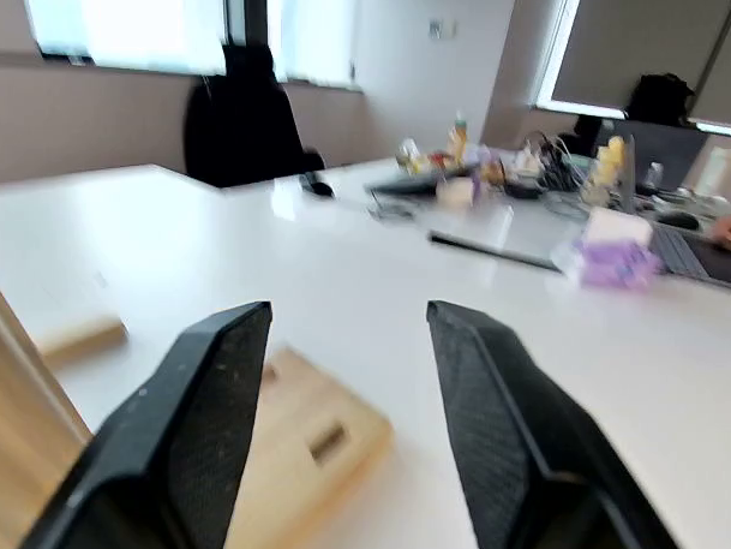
(1) between the spot at (77, 280) and the spot at (558, 395) which is further from camera
Solution: The spot at (77, 280)
(2) Find the distance between the spot at (568, 290) and the spot at (187, 198).
Solution: 28.7 inches
(3) Find the real distance, not the image one, between the spot at (369, 218) and the spot at (599, 172).
Solution: 27.8 inches
(4) Of the spot at (369, 218) and the spot at (527, 262), which lies nearer to the camera?
Solution: The spot at (527, 262)
(5) Please determine how far apart the spot at (77, 280) and the spot at (527, 262) are.
Solution: 27.0 inches
(6) distance camera the spot at (568, 290)
Solution: 22.7 inches
(7) What's the z-distance of the spot at (187, 198) from the camera?
Solution: 29.8 inches
(8) What distance separates the spot at (599, 172) from the camera?
Solution: 40.7 inches
